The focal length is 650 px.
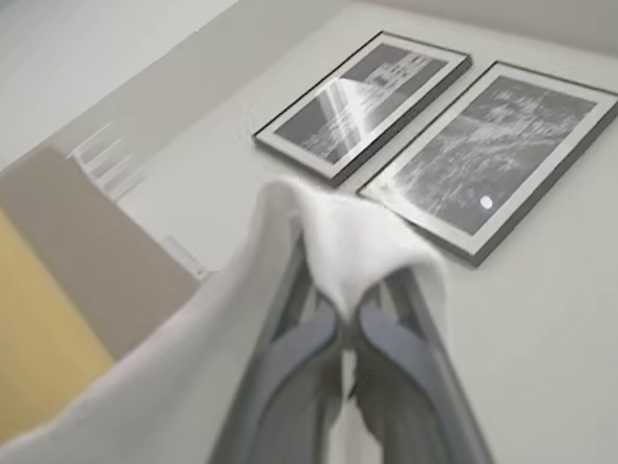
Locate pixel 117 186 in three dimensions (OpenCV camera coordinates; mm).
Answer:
(-573, -136, 1982)

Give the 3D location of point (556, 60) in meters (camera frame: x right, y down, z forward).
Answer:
(0.717, -0.494, 1.827)

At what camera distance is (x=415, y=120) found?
187.0 centimetres

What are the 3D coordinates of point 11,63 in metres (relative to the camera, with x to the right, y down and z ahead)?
(-1.096, -0.617, 2.376)

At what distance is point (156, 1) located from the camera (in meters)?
2.347

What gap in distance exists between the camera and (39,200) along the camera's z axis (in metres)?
1.716

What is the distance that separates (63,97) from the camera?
2056 millimetres

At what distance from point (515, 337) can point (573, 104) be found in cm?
70.9

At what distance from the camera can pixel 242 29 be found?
2174 mm

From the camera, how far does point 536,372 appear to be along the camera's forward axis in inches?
49.76

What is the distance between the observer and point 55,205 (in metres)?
1.677

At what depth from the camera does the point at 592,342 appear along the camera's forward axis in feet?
4.148

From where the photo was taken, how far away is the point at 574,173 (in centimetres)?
154.5

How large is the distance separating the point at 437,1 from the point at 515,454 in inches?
59.37
